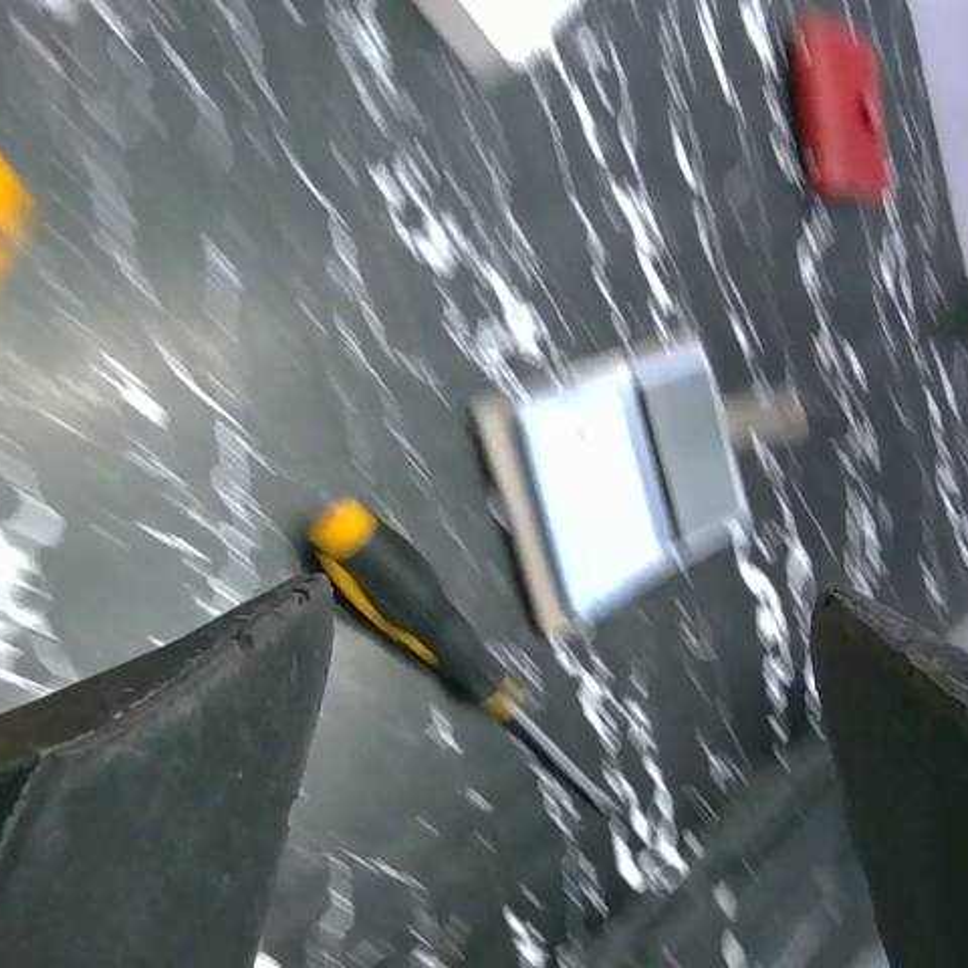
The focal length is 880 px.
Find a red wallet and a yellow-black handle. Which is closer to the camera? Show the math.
Red wallet: at (837, 75), depth ~ 56.1 cm
Yellow-black handle: at (380, 573), depth ~ 30.4 cm
Depths: 30.4 < 56.1
Answer: yellow-black handle
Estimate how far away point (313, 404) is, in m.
0.318
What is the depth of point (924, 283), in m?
0.670
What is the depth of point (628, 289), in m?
0.438
